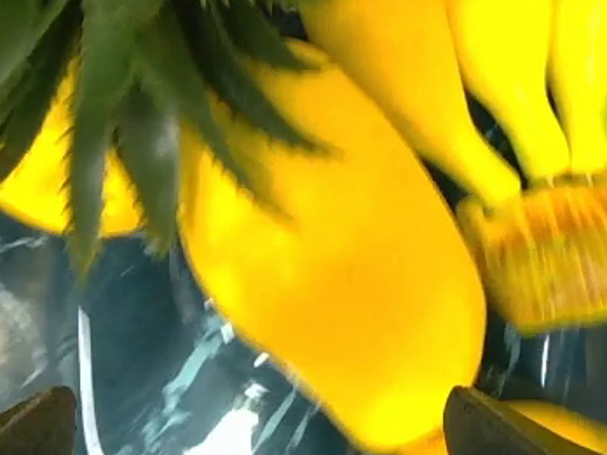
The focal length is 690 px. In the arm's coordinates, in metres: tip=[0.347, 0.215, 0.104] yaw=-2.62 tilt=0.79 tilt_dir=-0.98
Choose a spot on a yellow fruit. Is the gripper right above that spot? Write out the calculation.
Yellow fruit: pixel (356, 288)
Going straight down, the gripper lands at: (279, 346)
Offset right in the picture ≈ 0.023 m
Offset up in the picture ≈ 0.024 m
Picture right, in the arm's axes = (cos(yaw), sin(yaw)) = (cos(-2.62), sin(-2.62)) = (-0.867, -0.498)
Picture up, in the arm's axes = (-sin(yaw), cos(yaw)) = (0.498, -0.867)
Move = offset right · picture right + offset up · picture up = 0.023 · (-0.867, -0.498) + 0.024 · (0.498, -0.867) = (-0.008, -0.032) m
Target = tip + move = (0.347, 0.215) + (-0.008, -0.032) = (0.339, 0.183) m
Distance to move = √((-0.008)² + (-0.032)²) = 0.033 m
Lined up (within 0.02 m)? 0.033 ≥ 0.02, so no
